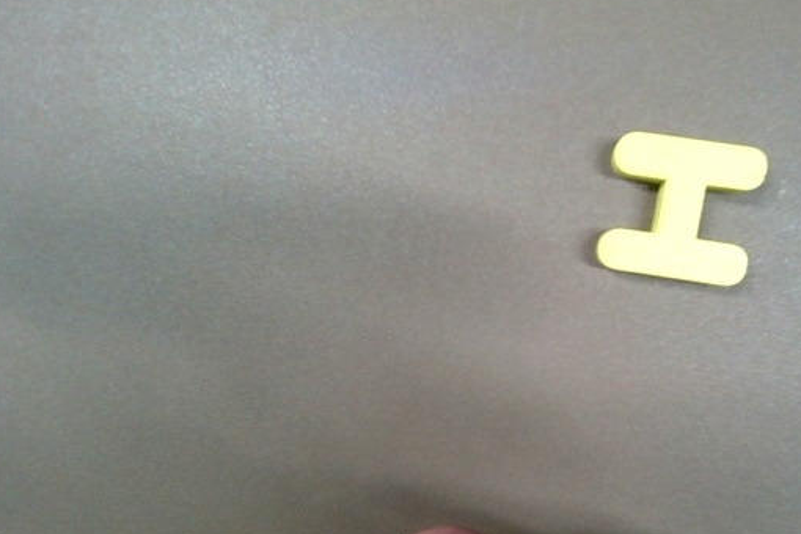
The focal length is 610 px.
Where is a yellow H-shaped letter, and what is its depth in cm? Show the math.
Pixel: (688, 165)
Endpoints: (671, 276), (691, 138)
Apparent span = sqrt((691 - 671)^2 + (276 - 138)^2) = 139 px
Physical span ≈ 2.9 cm
Depth = focal length * physical span / apparent span = 610 * 2.9 / 139 = 12.7 cm
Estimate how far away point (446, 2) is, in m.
0.135
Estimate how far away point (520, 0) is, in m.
0.133
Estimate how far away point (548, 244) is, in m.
0.140
